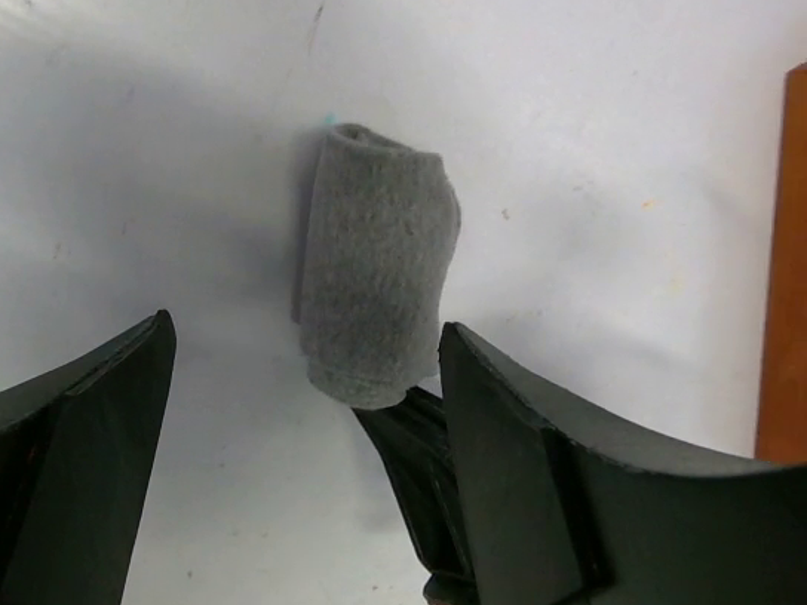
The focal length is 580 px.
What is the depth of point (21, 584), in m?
0.08
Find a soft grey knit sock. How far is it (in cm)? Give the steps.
Position in the image: (386, 214)
Endpoints: (355, 406), (396, 142)
Apparent size = sqrt((396 - 355)^2 + (406 - 142)^2) = 267 px
Real size ≈ 8.8 cm
Distance from the camera = focal length * real size / apparent size = 580 * 8.8 / 267 = 19.1 cm
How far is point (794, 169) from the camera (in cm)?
37.1
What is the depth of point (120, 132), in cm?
17.8
